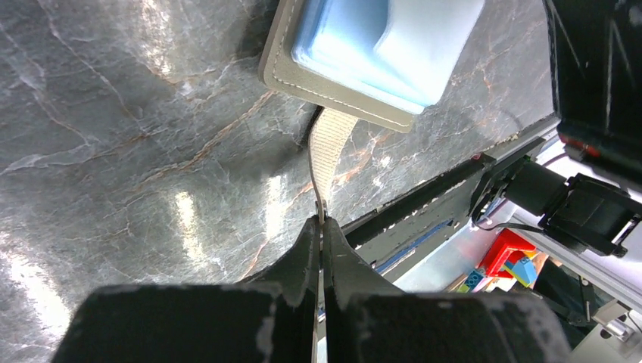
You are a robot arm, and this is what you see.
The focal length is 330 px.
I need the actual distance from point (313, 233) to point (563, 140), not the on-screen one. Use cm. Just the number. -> 13.5
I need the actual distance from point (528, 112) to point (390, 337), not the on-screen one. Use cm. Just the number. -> 42.9
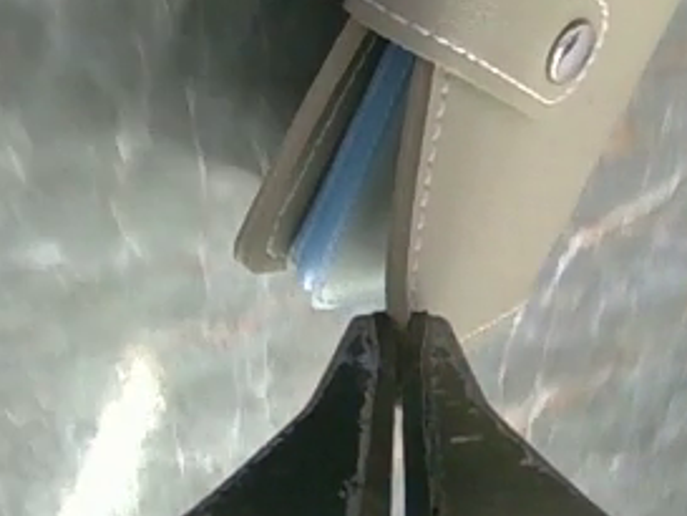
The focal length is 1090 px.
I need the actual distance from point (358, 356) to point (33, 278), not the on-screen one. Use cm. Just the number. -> 6.7
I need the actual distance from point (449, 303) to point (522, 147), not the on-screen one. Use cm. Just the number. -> 2.5
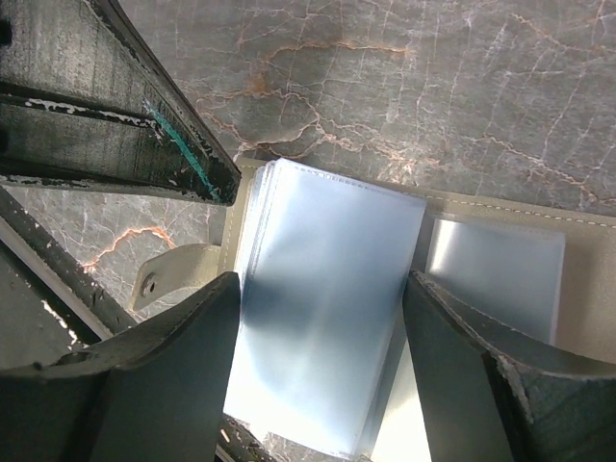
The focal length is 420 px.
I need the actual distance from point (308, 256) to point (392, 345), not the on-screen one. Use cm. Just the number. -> 4.3
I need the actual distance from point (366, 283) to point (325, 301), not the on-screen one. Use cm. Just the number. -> 1.5
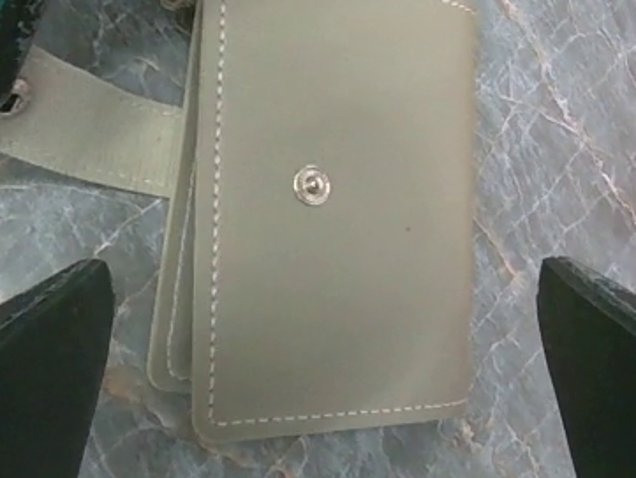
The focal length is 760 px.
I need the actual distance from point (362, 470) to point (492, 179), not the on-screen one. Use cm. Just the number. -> 8.6
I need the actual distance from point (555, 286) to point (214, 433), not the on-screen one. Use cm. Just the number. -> 7.3
